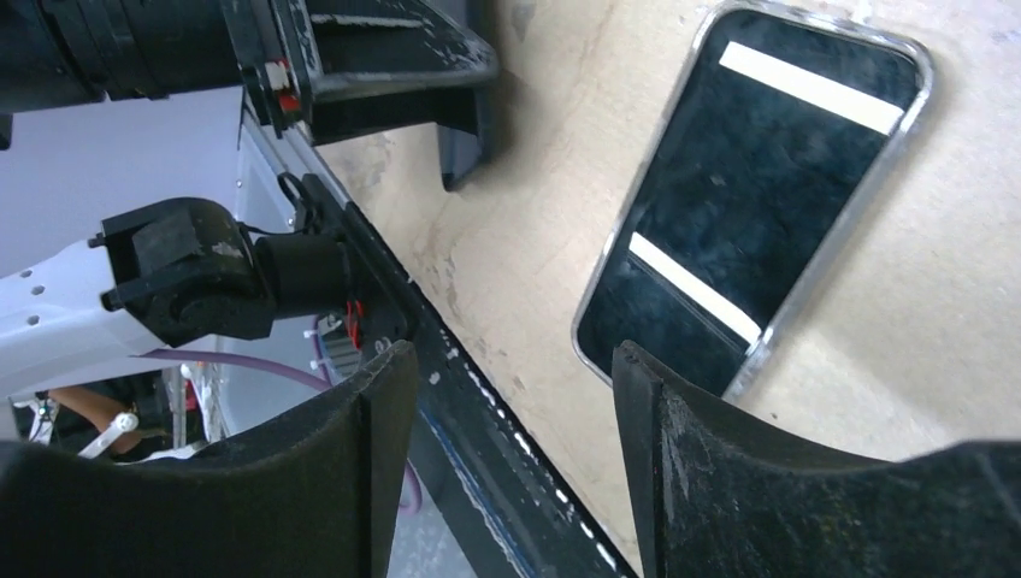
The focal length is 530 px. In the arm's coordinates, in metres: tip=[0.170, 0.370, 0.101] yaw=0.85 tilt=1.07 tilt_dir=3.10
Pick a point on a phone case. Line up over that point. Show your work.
Phone case: pixel (759, 205)
Going straight down, the gripper lands at: (671, 318)
Error right in the image ≈ 0.032 m
Error up in the image ≈ 0.042 m
Image right, in the arm's axes = (cos(yaw), sin(yaw)) = (cos(0.85), sin(0.85)) = (0.660, 0.751)
Image up, in the arm's axes = (-sin(yaw), cos(yaw)) = (-0.751, 0.660)
Move = error right × image right + error up × image up = 0.032 × (0.660, 0.751) + 0.042 × (-0.751, 0.660) = (-0.010, 0.052) m
Target = tip + move = (0.170, 0.370) + (-0.010, 0.052) = (0.160, 0.422) m
Distance to move = √((-0.010)² + 0.052²) = 0.053 m
Lined up to begin with (within 0.02 m)? 0.053 ≥ 0.02, so no
